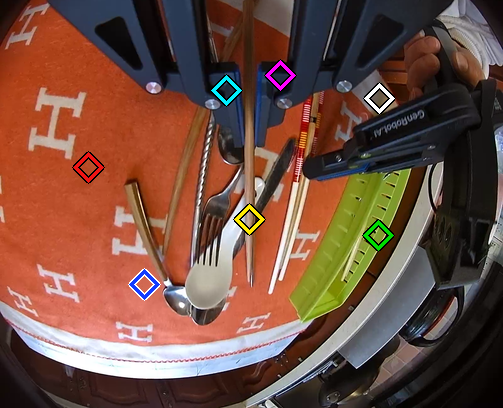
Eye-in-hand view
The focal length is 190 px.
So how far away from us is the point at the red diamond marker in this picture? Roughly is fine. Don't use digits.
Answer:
Four inches.
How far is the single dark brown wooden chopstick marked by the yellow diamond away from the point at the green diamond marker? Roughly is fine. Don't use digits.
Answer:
Ten inches.
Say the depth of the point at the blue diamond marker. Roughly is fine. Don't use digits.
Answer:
Six inches.
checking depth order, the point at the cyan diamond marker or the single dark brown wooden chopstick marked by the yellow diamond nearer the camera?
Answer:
The point at the cyan diamond marker.
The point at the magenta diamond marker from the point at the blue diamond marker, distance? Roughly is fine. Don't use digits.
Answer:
Seven inches.
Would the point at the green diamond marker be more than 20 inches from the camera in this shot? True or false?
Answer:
False.
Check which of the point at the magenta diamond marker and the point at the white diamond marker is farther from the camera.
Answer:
The point at the white diamond marker.
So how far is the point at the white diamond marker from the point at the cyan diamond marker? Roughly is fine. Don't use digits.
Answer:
Ten inches.
